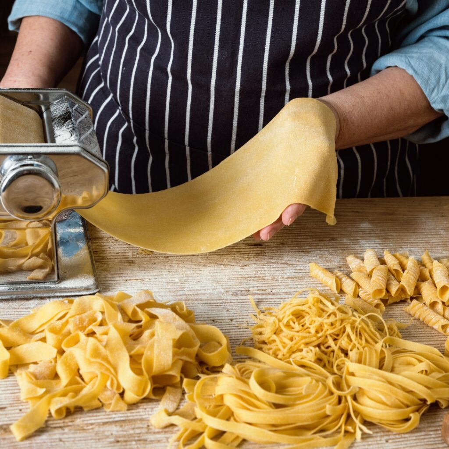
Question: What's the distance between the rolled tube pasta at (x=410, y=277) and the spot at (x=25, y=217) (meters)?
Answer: 0.455 meters

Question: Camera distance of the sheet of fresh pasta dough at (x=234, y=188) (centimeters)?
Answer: 116.8 centimeters

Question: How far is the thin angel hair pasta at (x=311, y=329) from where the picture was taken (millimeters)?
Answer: 981 millimeters

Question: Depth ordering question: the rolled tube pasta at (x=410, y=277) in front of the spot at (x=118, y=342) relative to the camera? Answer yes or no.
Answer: no

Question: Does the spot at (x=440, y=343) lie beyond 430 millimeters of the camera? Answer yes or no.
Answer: yes

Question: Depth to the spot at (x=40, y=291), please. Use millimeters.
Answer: 1034 millimeters

